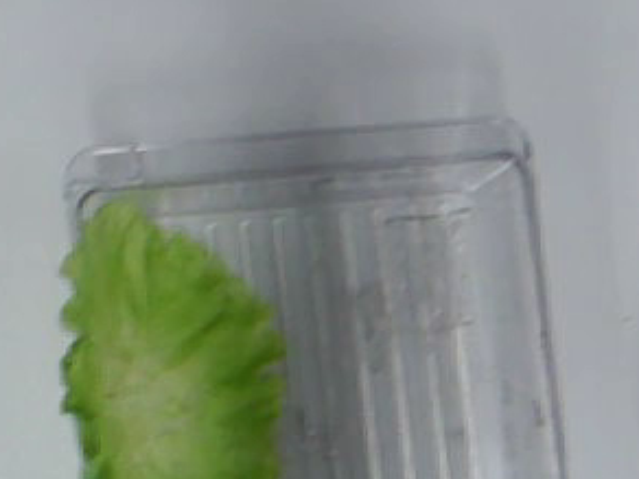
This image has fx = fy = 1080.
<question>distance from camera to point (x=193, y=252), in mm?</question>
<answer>About 344 mm</answer>
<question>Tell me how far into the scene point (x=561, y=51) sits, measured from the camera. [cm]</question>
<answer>About 36.9 cm</answer>
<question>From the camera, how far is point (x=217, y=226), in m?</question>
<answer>About 0.353 m</answer>
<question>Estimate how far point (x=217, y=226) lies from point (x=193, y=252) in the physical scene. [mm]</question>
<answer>About 14 mm</answer>
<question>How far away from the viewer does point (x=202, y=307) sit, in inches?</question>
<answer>About 13.4 in</answer>
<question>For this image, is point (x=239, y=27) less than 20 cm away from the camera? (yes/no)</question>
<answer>No</answer>
